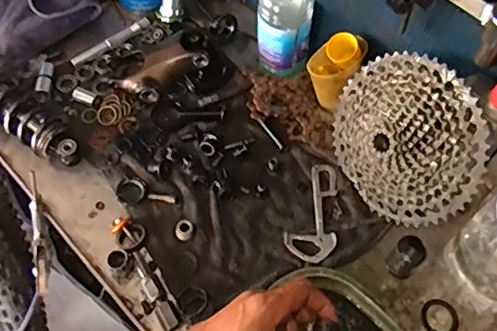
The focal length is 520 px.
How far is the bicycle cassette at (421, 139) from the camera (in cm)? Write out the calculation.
Opposite edges: (415, 53), (415, 228)
True size ~ 20.1 cm
Size in the image = 228 - 53 = 175 px
Depth = focal length * true size / size in the image = 520 * 20.1 / 175 = 59.7 cm
